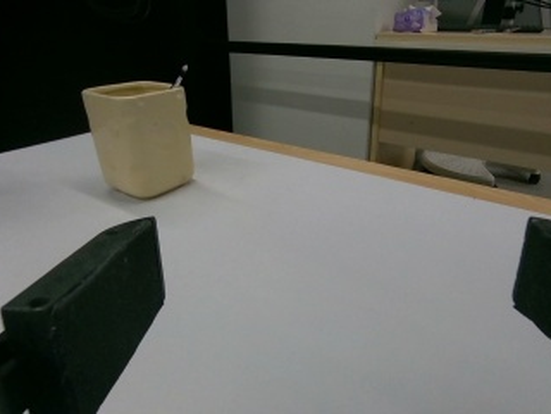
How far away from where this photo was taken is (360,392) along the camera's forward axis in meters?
0.194

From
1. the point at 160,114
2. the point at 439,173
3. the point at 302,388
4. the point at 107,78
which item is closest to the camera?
the point at 302,388

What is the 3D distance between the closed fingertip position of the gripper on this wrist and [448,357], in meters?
0.151

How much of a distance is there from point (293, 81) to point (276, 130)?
26.0cm

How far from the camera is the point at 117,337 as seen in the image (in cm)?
7.5

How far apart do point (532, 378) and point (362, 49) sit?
3.596 ft

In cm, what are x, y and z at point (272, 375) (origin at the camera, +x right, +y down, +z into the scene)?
(-0.1, 9.3, 20.7)

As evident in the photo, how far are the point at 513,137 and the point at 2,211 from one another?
1.409m

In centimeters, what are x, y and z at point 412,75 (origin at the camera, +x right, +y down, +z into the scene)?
(51.3, -49.3, 136.1)

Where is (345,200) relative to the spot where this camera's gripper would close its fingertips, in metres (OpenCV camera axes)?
(0.058, -0.015, 0.287)

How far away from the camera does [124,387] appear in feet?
0.672

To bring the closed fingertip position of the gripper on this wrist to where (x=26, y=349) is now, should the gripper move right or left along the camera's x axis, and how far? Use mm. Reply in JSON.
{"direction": "left", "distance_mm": 56}

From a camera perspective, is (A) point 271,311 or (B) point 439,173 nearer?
(A) point 271,311

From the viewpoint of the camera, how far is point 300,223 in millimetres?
359

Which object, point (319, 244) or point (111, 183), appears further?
point (111, 183)

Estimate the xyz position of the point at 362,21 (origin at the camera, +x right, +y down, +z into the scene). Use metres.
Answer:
(0.323, -0.686, 1.361)

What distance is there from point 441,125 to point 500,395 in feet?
4.449

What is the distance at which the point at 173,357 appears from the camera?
0.221 metres

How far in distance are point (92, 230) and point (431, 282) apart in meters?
0.302

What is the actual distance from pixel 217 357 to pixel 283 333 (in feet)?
0.137

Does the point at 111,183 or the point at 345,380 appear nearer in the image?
the point at 345,380

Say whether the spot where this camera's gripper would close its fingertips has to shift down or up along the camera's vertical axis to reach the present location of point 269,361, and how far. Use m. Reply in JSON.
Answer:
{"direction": "down", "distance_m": 0.080}

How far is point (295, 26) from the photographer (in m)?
1.530

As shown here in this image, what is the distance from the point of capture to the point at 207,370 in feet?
0.697

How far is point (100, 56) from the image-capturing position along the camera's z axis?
110.4cm

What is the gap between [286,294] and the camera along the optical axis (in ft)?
0.876

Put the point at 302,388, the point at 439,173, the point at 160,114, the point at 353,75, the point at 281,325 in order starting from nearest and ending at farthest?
the point at 302,388, the point at 281,325, the point at 160,114, the point at 353,75, the point at 439,173
